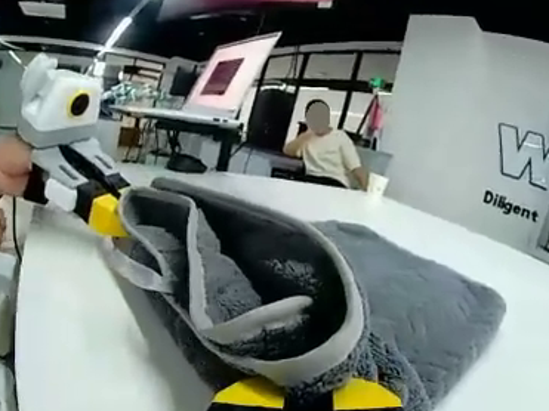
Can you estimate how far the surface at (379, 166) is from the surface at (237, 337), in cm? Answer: approx 247.5 centimetres
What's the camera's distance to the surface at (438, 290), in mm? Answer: Roughly 235 millimetres.
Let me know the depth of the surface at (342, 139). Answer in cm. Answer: Maybe 224.1 centimetres.
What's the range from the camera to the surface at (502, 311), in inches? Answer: Close to 8.3 inches.
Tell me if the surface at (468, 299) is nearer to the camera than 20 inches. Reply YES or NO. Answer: YES.
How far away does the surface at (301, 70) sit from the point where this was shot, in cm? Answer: 454.8 centimetres.
